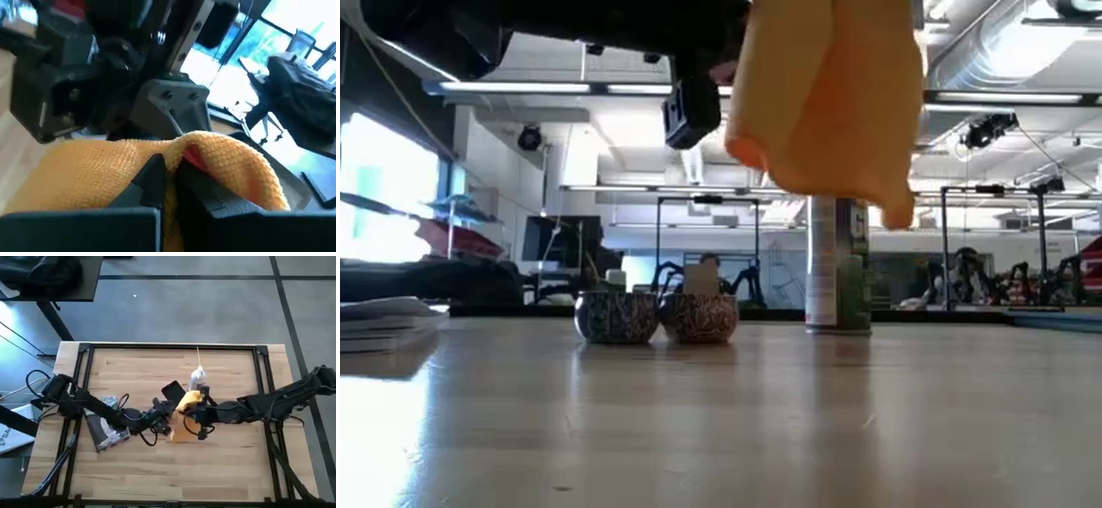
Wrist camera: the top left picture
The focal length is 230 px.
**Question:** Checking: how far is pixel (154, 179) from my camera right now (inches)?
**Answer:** 3.0 in

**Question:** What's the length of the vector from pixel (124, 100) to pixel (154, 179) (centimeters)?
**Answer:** 8.4 cm

